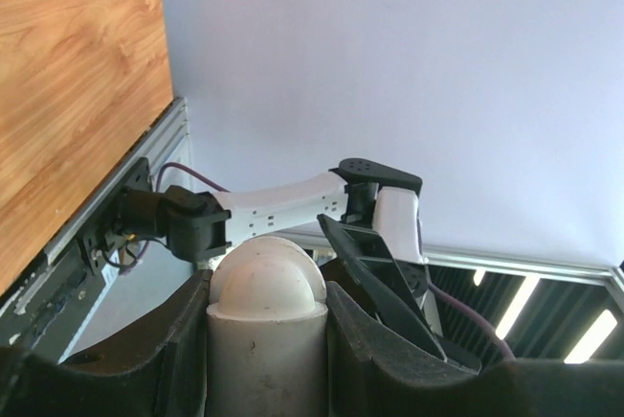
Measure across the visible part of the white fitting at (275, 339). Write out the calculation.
Physical span: about 3.0 cm
Edge pixels: (208, 339), (325, 339)
Apparent span = 325 - 208 = 117 px
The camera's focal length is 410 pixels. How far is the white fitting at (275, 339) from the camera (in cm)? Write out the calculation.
Distance from the camera = focal length * physical span / apparent span = 410 * 3.0 / 117 = 10.5 cm
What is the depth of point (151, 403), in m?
0.067
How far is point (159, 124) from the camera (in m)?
0.685
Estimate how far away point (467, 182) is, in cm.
80.0
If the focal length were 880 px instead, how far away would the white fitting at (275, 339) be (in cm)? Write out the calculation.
Distance from the camera = focal length * physical span / apparent span = 880 * 3.0 / 117 = 22.6 cm
